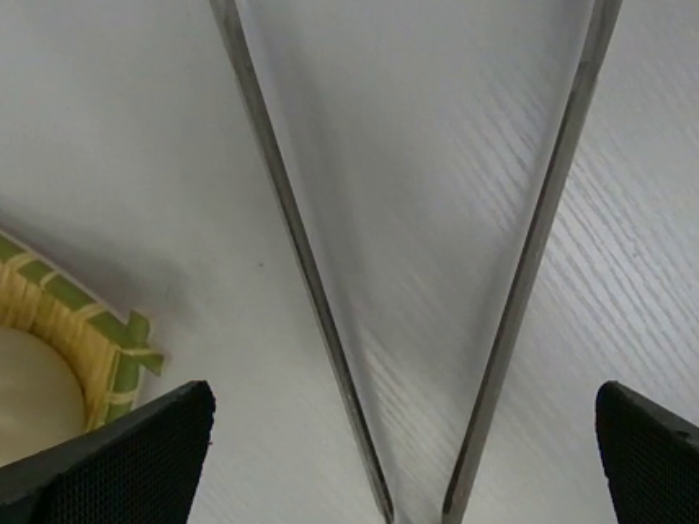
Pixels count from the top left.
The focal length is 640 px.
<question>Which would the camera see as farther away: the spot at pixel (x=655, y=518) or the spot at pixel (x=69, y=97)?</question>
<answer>the spot at pixel (x=69, y=97)</answer>
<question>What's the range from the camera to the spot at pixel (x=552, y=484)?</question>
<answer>0.233 metres</answer>
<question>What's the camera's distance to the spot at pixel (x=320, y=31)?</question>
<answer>0.224 metres</answer>
